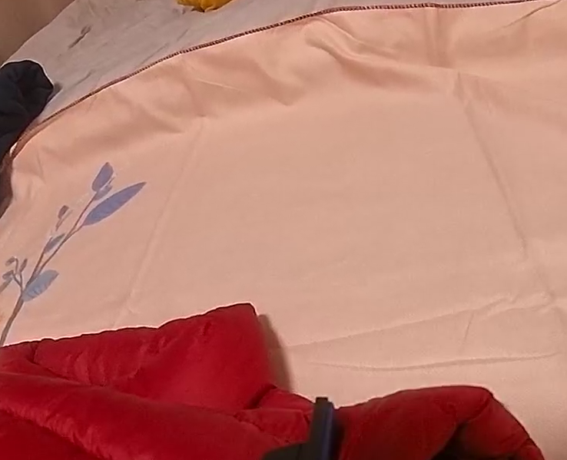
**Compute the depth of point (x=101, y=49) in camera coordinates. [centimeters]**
roughly 75.9 cm

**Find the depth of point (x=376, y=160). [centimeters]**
roughly 31.9 cm

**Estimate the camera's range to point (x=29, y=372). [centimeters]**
roughly 24.2 cm

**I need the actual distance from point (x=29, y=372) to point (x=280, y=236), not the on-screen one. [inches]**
roughly 6.9 in

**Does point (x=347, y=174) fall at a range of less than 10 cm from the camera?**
no

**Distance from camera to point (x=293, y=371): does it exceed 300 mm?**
no

